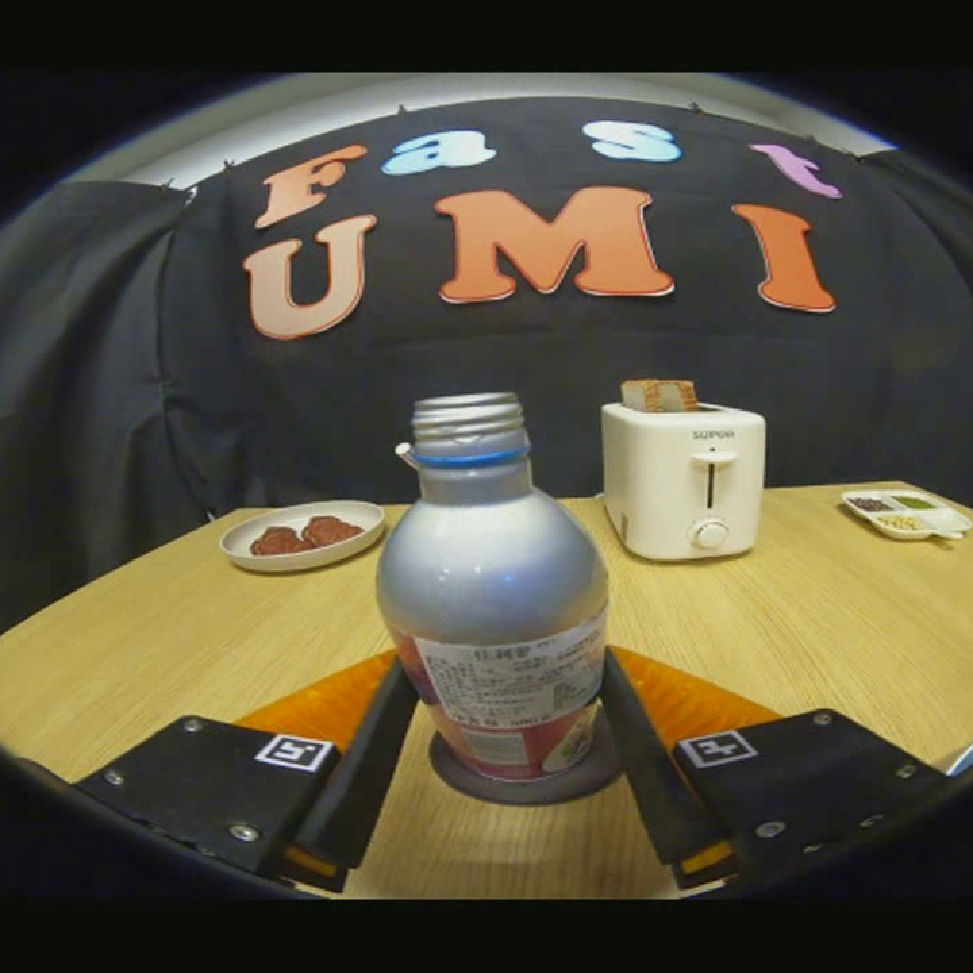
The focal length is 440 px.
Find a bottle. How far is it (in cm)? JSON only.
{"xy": [491, 583], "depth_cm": 10.2}
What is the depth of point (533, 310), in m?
0.680
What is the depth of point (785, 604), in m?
0.286
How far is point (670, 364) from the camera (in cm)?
64.1
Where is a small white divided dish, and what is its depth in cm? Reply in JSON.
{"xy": [353, 511], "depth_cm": 61.1}
